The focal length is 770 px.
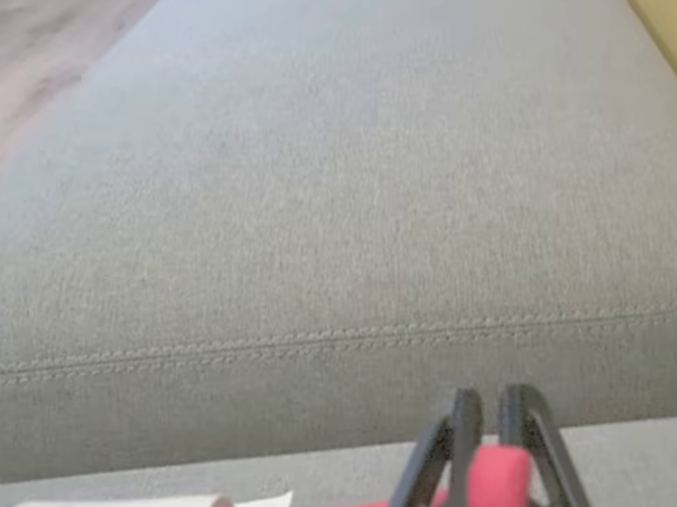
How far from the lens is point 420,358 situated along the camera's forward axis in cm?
39.6

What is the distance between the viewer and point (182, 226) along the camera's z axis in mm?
478

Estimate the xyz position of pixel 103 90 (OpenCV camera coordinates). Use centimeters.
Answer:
(-18.8, -13.1, 69.5)

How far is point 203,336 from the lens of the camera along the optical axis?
0.423 metres

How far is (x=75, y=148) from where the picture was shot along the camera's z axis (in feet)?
1.957

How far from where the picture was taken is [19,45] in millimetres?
2200

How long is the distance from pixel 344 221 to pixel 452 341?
102mm

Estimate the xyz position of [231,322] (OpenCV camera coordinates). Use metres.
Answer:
(-0.056, 0.038, 0.423)

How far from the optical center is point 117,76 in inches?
28.54

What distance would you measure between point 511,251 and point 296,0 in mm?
484

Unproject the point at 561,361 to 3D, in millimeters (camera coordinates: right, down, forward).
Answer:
(115, 55, 385)

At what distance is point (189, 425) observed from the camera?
1.376 feet

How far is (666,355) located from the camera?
381mm

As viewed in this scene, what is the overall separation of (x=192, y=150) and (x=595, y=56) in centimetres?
31.9

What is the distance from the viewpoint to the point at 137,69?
72.3cm

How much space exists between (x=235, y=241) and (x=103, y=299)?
0.077 meters

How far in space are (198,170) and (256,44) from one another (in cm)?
22.4

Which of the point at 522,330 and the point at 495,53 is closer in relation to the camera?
the point at 522,330

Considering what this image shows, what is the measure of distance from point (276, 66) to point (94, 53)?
5.003 ft

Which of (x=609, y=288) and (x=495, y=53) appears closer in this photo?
(x=609, y=288)
